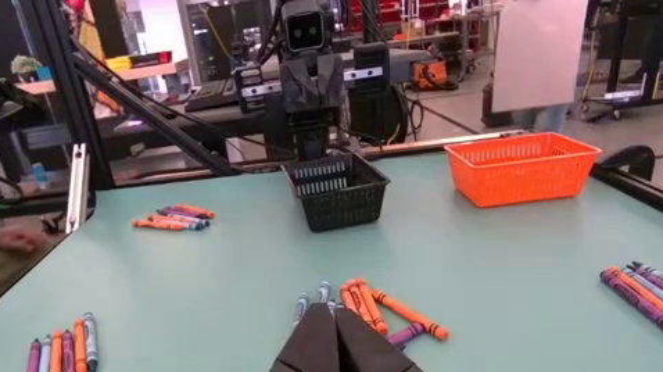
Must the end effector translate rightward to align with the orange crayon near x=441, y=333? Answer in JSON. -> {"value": true}
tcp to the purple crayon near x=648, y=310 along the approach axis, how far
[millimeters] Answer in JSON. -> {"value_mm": 210}
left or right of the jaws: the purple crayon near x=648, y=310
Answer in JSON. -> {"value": "right"}
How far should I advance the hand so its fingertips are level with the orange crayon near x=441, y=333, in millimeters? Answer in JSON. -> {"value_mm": 208}
